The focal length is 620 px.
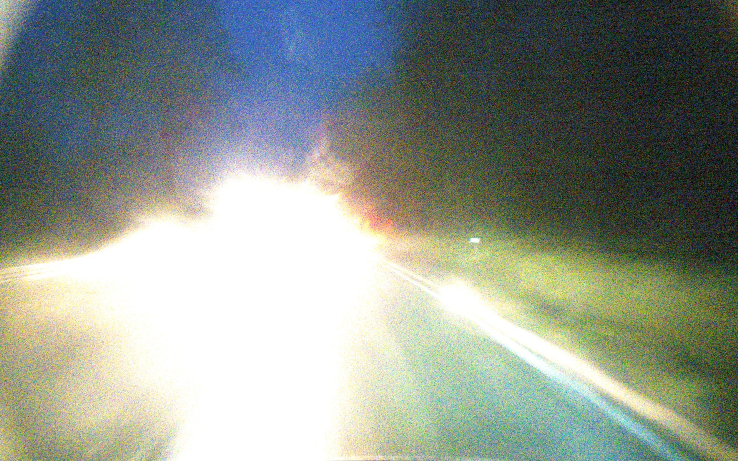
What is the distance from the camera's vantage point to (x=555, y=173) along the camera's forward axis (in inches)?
931

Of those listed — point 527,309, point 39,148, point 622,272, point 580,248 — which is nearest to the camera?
point 527,309

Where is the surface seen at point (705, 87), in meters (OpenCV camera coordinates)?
(6.40, -2.58, 12.00)

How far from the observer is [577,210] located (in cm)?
1816

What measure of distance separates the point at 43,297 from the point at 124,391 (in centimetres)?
787

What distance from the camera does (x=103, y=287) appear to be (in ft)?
48.4

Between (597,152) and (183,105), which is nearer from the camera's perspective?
(597,152)

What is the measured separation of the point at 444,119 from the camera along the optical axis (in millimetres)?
41941

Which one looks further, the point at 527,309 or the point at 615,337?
the point at 527,309

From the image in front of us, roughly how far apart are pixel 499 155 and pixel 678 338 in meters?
29.4

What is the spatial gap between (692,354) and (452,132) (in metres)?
36.1

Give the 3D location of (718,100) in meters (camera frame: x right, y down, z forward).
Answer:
(6.42, -2.26, 11.62)

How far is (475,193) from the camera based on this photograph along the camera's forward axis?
3445cm

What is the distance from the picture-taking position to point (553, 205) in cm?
2261

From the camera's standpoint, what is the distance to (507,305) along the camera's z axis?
10.8 m

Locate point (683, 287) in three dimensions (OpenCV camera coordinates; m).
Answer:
(4.43, 0.83, 8.92)

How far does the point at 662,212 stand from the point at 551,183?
32.2 feet

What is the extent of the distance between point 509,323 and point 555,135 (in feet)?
64.6

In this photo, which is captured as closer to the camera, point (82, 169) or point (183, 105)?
point (82, 169)

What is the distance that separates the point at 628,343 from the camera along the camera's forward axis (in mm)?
7135

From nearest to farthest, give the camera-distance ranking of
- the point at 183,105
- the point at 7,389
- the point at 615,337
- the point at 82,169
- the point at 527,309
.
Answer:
the point at 7,389, the point at 615,337, the point at 527,309, the point at 82,169, the point at 183,105

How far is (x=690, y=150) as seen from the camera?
1279cm

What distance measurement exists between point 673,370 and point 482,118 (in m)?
33.1
